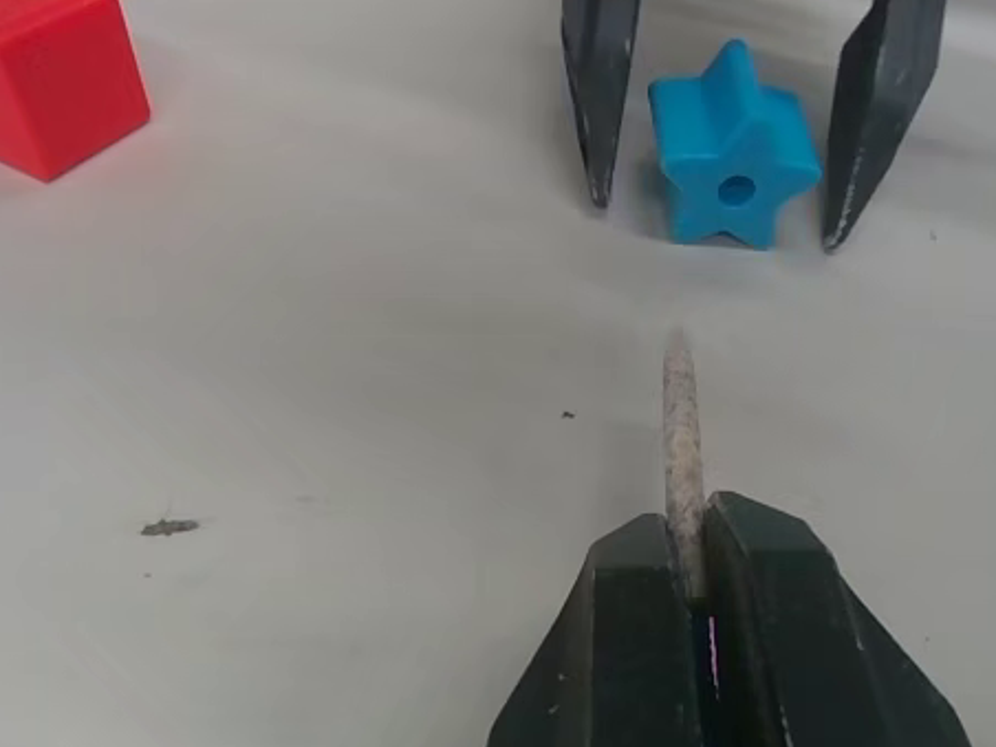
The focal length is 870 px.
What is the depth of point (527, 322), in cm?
16.2
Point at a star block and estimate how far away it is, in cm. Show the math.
Location: (734, 150)
Edge pixels: (720, 51), (754, 246)
Size in pixels = sqrt((754 - 720)**2 + (246 - 51)**2) = 198 px
Actual size ~ 4.0 cm
Depth = focal length * actual size / size in pixels = 870 * 4.0 / 198 = 17.6 cm
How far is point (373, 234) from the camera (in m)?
0.171
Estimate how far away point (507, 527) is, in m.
0.136
